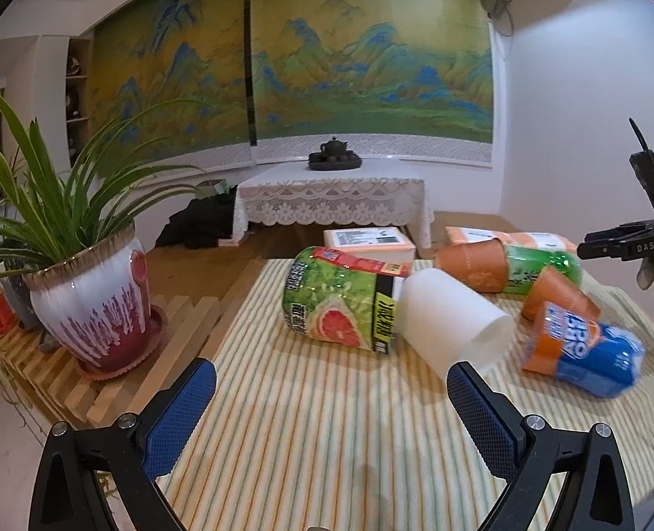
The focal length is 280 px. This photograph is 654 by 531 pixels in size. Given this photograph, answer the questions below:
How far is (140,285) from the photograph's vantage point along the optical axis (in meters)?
0.251

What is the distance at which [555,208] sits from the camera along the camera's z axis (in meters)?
1.011

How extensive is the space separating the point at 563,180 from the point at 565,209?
139 millimetres

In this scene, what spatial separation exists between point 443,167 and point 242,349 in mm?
1668

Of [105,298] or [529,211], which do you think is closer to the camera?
[105,298]

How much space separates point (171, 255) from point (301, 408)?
52.66 inches

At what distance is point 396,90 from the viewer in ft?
4.518

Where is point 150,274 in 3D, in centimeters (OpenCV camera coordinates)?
(-80.6, 3.5, 110.8)

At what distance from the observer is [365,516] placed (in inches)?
4.67

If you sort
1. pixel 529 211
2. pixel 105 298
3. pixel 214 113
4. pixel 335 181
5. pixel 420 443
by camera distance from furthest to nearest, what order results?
pixel 214 113 > pixel 529 211 > pixel 335 181 > pixel 105 298 > pixel 420 443

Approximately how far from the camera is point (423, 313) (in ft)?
0.684

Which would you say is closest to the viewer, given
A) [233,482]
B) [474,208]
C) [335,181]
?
[233,482]

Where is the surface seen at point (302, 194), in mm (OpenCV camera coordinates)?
(-93, -263, 1024)

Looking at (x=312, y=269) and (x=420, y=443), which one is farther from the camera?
(x=312, y=269)

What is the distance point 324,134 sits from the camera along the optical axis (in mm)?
1548

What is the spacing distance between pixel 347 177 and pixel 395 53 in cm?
100.8

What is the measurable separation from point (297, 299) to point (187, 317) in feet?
0.695

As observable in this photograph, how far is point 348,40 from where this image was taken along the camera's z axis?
1252 millimetres

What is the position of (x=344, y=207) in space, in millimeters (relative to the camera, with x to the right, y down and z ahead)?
(63, -216, 1028)

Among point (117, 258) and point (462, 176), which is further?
point (462, 176)

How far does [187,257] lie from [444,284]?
1282 mm

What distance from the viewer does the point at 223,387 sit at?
0.218 m

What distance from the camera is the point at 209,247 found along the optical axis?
1.322 meters
